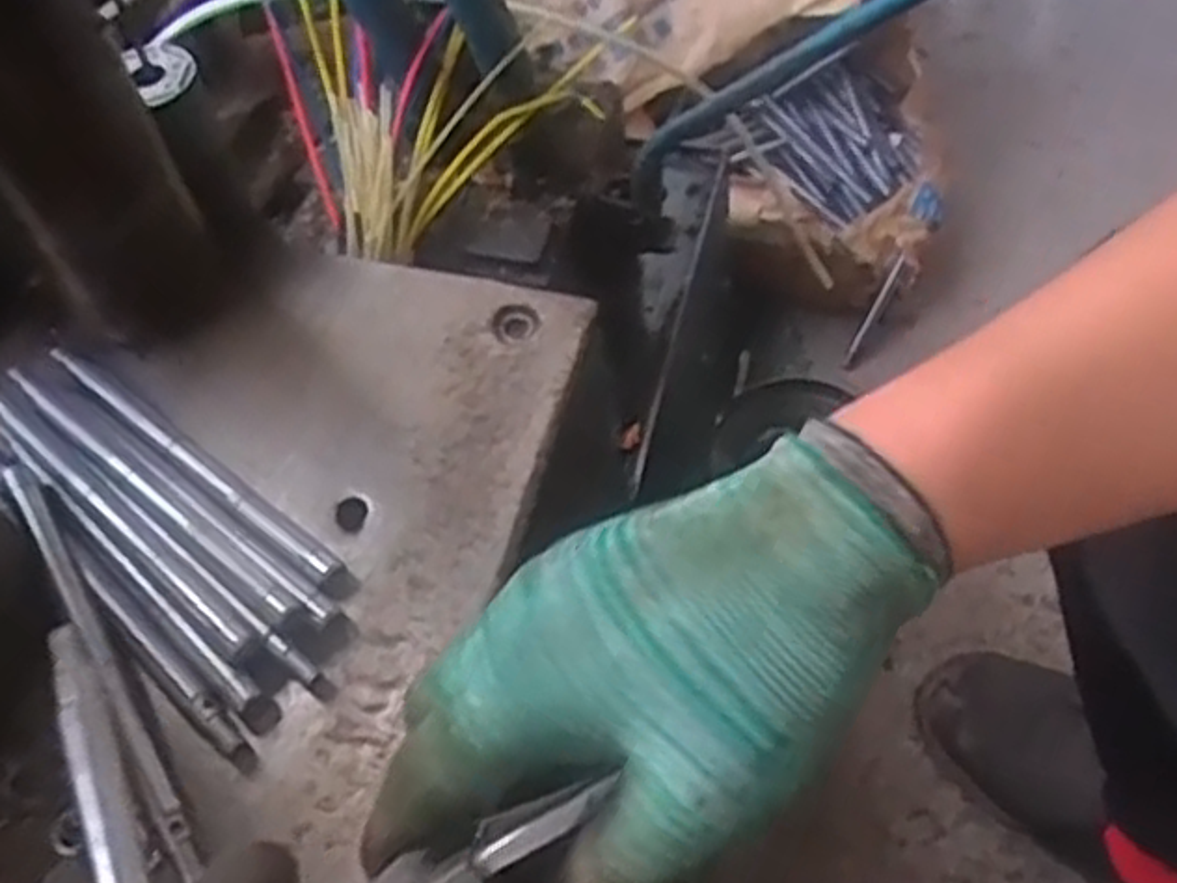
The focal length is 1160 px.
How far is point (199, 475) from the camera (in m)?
0.430
